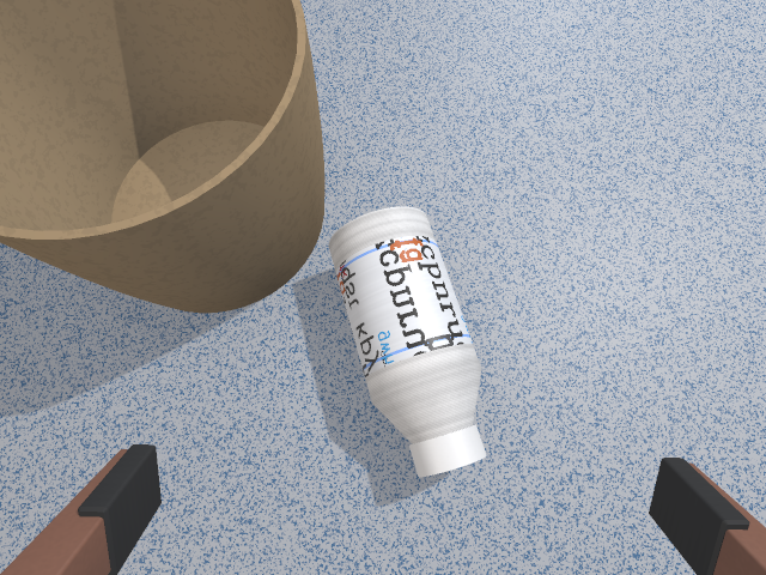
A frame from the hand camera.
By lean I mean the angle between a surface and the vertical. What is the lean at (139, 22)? 3 degrees
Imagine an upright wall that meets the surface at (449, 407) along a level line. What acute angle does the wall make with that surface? 59 degrees
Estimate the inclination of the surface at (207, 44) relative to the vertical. 5 degrees
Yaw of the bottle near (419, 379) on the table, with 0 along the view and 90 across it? 14 degrees
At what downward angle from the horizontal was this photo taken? 72 degrees
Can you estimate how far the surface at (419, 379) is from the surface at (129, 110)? 8.2 inches
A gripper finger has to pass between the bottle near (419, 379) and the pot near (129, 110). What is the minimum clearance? 0.4 inches
